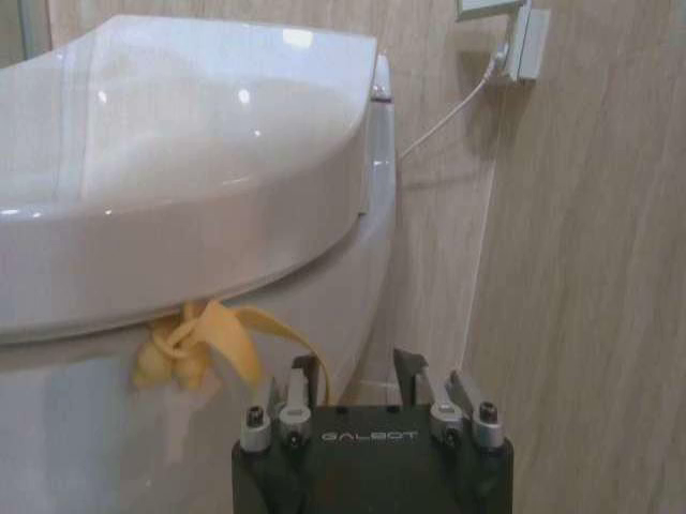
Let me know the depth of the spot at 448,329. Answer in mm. 750 mm
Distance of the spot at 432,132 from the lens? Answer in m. 0.68 m
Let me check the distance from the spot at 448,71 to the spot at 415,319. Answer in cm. 38 cm
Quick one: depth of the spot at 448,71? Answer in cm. 66 cm
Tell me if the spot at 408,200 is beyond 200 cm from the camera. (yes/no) No
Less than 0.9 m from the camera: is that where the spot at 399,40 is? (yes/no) Yes
